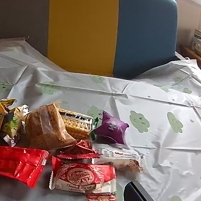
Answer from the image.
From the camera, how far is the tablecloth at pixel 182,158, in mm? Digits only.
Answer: 315
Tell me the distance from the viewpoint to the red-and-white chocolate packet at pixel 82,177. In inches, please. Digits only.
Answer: 8.7
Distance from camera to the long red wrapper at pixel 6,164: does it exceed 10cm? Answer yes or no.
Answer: yes
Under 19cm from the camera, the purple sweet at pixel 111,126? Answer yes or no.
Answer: no
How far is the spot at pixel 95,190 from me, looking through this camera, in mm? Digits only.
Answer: 215
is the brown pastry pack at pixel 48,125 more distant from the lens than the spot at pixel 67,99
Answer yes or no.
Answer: no
